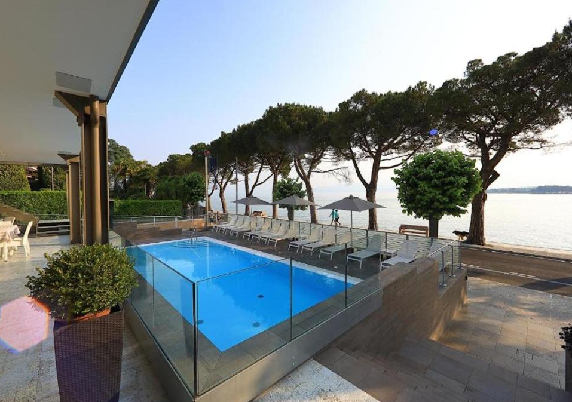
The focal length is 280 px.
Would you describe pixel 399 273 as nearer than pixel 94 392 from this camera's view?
No

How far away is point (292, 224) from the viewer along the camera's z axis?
1042cm

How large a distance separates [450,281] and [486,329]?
44.2 inches

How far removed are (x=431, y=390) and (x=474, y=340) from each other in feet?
12.0

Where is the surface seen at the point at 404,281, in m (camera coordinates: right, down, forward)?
(2.04, 1.38, 4.71)

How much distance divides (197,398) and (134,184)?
2756cm

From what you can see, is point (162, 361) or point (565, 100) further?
point (565, 100)

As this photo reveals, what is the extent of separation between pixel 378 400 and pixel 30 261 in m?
8.25

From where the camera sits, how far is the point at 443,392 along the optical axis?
2.90 metres

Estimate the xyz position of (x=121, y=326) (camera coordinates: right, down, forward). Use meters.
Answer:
(-1.25, 0.95, 2.15)

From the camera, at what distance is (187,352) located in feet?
7.44

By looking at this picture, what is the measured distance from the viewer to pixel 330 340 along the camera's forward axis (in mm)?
3305

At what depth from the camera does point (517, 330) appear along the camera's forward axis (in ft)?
18.5

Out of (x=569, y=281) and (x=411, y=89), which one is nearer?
(x=569, y=281)

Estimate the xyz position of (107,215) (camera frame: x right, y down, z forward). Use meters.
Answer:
(-3.33, 0.26, 5.26)

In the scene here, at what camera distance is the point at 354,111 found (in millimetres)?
14554

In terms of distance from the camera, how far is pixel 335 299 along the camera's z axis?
11.7 ft

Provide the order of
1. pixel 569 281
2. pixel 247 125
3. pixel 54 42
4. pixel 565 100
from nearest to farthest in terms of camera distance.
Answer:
1. pixel 54 42
2. pixel 569 281
3. pixel 565 100
4. pixel 247 125

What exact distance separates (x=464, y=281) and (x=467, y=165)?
150 inches

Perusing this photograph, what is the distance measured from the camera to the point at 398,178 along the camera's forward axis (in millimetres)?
9701

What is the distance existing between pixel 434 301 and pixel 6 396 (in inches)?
249

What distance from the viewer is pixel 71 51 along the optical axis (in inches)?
133

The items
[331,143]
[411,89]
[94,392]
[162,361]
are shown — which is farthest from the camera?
[331,143]
